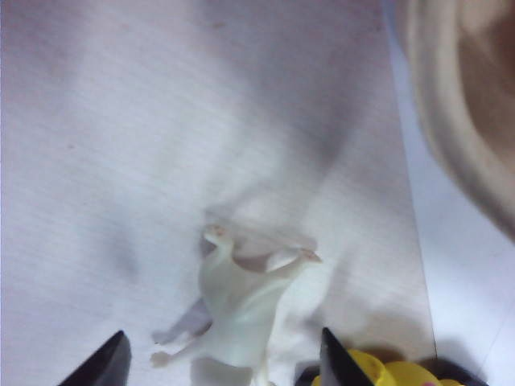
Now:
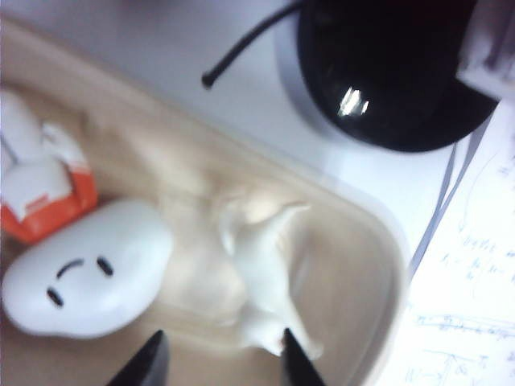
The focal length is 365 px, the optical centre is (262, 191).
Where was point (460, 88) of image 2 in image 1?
out of view
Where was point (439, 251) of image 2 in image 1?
out of view
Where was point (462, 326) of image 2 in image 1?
out of view
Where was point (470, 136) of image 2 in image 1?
out of view
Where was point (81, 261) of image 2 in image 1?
out of view
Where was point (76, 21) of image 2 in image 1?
out of view
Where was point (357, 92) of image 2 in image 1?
out of view
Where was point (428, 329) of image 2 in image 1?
out of view
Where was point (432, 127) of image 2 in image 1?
out of view
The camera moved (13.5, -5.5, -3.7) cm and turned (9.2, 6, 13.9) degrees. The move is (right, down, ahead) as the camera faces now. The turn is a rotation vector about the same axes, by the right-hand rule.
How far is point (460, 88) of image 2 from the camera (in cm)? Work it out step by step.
Match in image 1: out of view, so can't triangulate
Depth by eye ≈ 16.6 cm
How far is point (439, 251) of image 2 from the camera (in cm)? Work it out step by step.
Match in image 1: out of view, so can't triangulate
Depth by eye ≈ 20.2 cm
